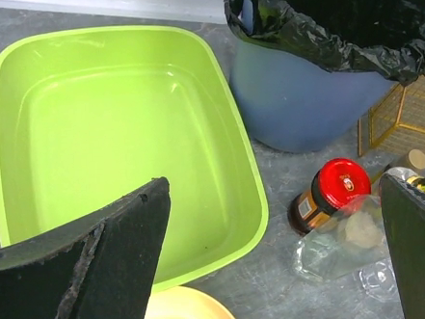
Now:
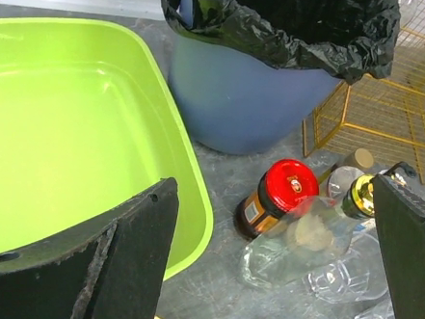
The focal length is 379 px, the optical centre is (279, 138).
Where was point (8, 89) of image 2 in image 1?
[92, 89]
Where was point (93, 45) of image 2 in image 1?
[164, 49]
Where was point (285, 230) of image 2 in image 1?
[336, 227]
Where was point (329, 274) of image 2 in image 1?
[380, 273]
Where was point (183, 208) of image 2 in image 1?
[241, 202]
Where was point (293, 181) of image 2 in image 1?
[345, 180]
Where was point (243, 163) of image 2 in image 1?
[298, 161]
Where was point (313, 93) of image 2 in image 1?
[367, 95]
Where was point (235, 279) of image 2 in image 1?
[288, 270]
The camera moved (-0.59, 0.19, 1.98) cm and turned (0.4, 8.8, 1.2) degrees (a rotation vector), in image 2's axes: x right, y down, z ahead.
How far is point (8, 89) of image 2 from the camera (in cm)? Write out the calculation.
In image 1: (92, 89)
Lens distortion: too large to triangulate
Estimated depth ≈ 48.7 cm
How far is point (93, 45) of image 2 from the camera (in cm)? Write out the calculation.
In image 1: (164, 49)
Lens distortion: small
Without the rotation = (164, 49) rotated by (-0.4, -8.8, -1.2) degrees = (95, 50)
Parallax in y = 50 - 45 = 5 px, too small to triangulate
Estimated depth ≈ 52.3 cm
